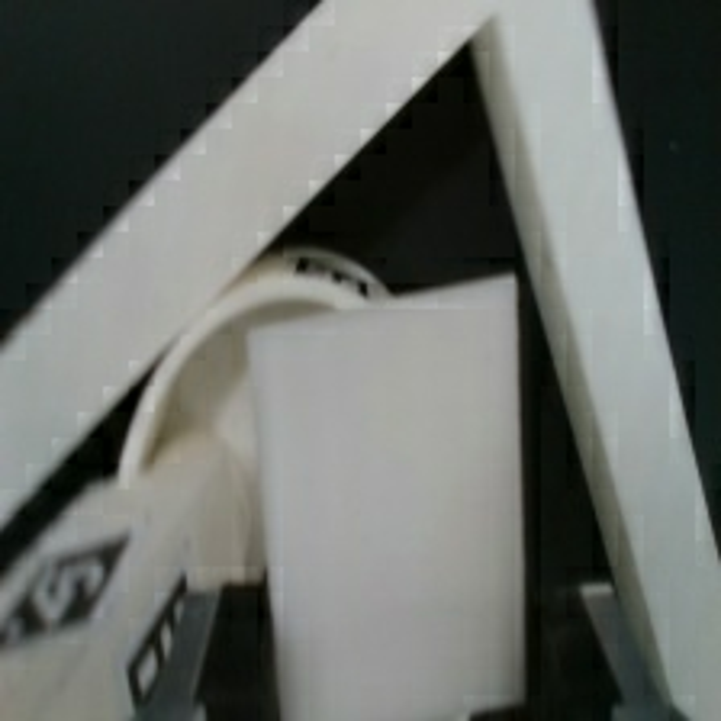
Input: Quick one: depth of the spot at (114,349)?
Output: It's 12.6 centimeters away.
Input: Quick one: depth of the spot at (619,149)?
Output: It's 12.1 centimeters away.
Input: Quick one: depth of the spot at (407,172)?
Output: It's 15.0 centimeters away.
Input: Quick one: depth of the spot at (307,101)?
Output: It's 11.8 centimeters away.
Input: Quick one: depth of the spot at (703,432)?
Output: It's 16.3 centimeters away.
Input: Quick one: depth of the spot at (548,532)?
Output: It's 16.8 centimeters away.
